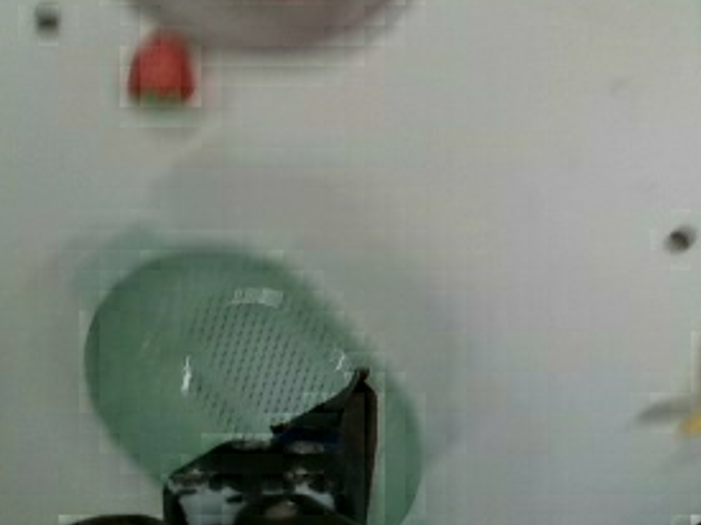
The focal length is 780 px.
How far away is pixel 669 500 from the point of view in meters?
0.522

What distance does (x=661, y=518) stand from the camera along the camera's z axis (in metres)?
0.523

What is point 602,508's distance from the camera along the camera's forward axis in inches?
20.60

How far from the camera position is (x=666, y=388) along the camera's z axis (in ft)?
1.704

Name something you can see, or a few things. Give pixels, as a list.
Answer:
- strainer (238, 378)
